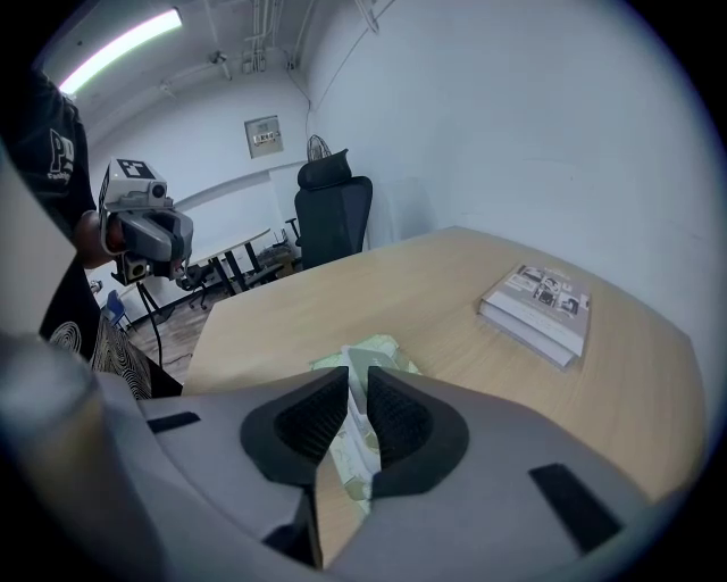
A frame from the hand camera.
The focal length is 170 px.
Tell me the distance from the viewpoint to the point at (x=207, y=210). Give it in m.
Approx. 1.912 m.
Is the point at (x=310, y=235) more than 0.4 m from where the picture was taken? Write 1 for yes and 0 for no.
1
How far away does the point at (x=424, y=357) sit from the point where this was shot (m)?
Approx. 0.220 m.
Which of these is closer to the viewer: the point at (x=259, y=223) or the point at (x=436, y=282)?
The point at (x=436, y=282).
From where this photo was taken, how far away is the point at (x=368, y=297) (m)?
Approx. 0.359 m.
